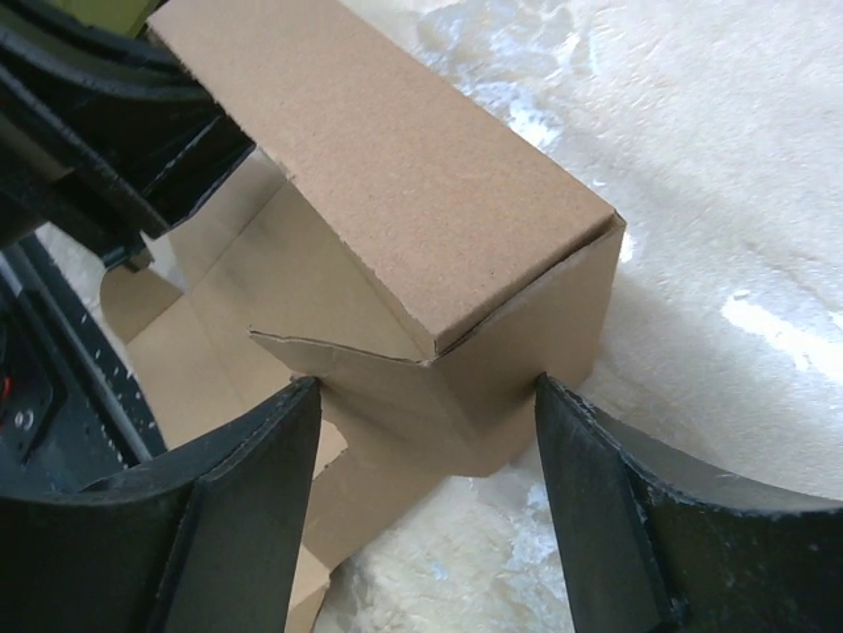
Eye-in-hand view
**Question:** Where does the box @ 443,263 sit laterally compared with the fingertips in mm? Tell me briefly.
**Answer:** Just about 4 mm to the right.

